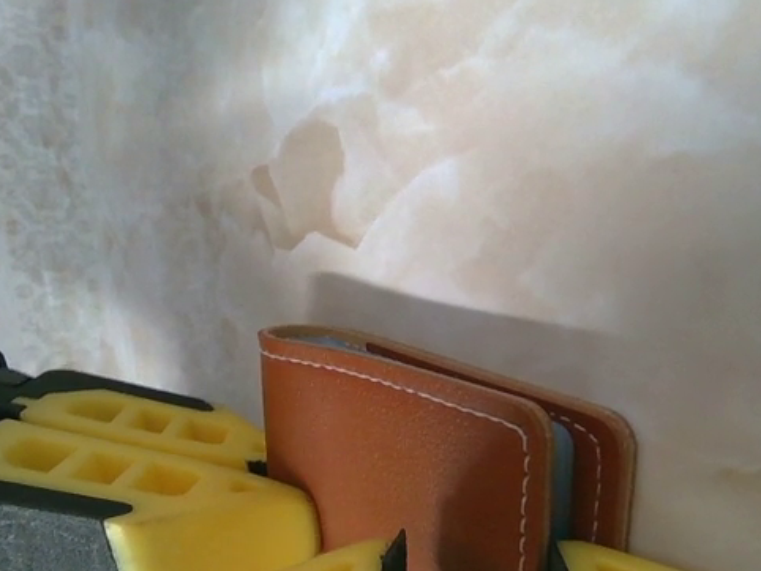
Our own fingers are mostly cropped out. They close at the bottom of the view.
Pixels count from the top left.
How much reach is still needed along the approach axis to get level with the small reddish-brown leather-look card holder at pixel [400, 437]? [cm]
1.4 cm.
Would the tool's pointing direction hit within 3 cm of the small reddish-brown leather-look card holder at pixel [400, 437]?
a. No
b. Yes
b
